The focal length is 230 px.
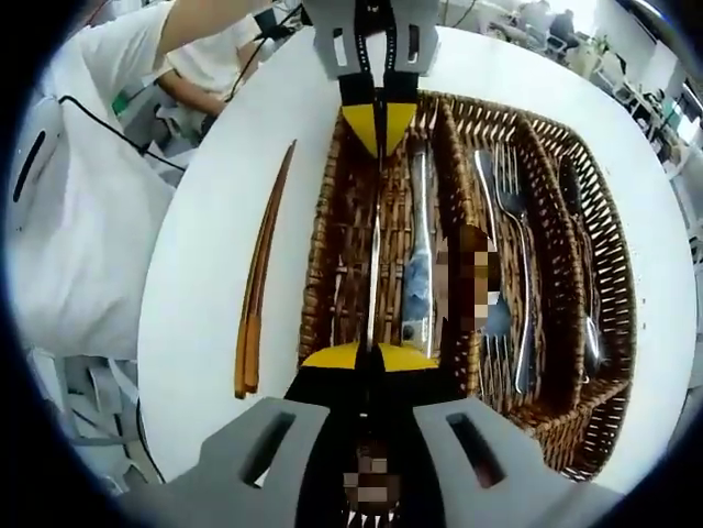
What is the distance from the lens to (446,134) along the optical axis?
0.511ft

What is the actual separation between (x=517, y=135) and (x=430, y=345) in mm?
200

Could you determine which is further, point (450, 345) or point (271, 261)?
point (271, 261)

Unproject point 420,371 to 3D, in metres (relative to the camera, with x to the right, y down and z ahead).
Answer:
(0.022, 0.050, 0.081)

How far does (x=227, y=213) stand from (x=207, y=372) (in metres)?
0.14

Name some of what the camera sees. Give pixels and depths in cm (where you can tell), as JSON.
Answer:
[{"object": "long slim silver table knife", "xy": [377, 259]}, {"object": "round white table", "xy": [210, 264], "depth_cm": 16.7}, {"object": "brown woven wicker cutlery tray", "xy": [321, 264], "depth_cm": 11.5}]

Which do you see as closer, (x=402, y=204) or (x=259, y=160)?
(x=402, y=204)

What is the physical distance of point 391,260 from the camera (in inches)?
6.11

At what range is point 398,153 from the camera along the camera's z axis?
0.625 ft

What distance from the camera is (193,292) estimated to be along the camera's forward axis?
0.518ft

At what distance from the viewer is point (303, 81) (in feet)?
0.87

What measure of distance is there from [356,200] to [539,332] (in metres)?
0.17

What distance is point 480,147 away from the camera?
18.6cm

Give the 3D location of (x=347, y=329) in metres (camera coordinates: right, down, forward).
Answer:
(-0.011, 0.053, 0.140)

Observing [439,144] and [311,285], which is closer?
[311,285]

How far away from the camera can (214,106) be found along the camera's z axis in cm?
52.6

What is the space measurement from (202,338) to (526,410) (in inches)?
9.83

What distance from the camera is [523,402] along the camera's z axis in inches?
4.25
